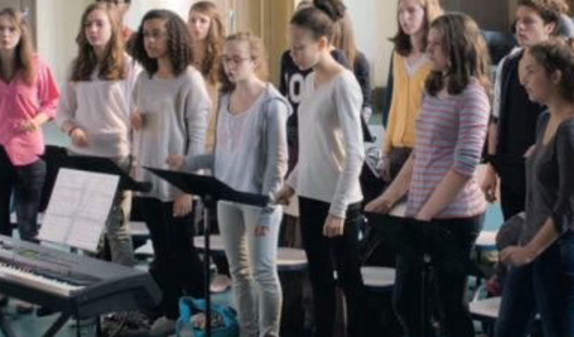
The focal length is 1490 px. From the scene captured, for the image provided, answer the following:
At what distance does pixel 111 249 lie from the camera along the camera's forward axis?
26.0 ft

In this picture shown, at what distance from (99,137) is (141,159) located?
486 mm

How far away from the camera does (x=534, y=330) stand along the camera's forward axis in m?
6.21

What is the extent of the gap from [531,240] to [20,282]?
1940 mm

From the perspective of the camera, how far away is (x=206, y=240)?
6.69 metres

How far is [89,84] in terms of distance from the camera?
792 centimetres

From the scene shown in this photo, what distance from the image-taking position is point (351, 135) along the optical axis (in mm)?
6573

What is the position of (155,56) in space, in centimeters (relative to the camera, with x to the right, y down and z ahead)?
(-66, -56, 742)

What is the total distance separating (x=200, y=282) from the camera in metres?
7.93

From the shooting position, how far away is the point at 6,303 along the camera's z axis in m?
8.53

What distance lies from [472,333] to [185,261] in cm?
201

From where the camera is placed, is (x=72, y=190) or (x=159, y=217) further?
(x=159, y=217)

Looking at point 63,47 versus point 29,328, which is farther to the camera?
point 63,47

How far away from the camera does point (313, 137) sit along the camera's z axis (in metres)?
6.65

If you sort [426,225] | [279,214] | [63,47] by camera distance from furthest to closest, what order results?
1. [63,47]
2. [279,214]
3. [426,225]

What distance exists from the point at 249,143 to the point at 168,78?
2.39 feet

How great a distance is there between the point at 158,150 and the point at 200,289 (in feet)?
3.01

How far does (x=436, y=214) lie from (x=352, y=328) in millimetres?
854

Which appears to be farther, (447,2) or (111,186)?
(447,2)

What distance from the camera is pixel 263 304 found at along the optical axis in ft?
23.4

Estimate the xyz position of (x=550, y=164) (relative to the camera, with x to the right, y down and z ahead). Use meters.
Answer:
(0.99, -0.02, 5.57)

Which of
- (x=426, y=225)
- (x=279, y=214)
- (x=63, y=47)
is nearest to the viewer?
(x=426, y=225)

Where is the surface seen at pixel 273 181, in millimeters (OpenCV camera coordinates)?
(-62, 62, 6895)
